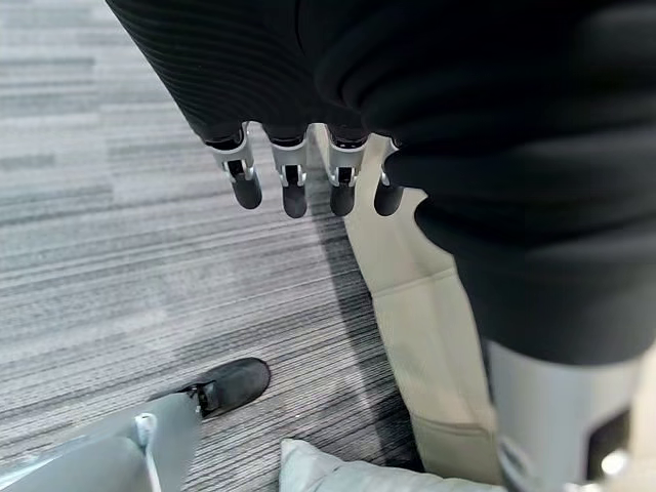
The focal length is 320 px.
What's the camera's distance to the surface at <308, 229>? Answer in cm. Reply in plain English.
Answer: I'd say 62.6 centimeters.
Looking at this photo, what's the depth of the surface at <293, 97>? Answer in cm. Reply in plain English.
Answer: 9.1 centimeters.
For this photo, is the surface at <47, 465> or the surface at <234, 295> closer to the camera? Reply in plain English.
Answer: The surface at <47, 465> is closest.
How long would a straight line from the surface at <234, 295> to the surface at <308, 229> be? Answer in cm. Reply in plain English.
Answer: About 18.7 centimeters.
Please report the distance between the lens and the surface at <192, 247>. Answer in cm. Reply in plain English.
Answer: It's about 56.2 centimeters away.
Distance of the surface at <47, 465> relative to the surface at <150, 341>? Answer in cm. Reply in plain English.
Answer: I get 36.3 centimeters.
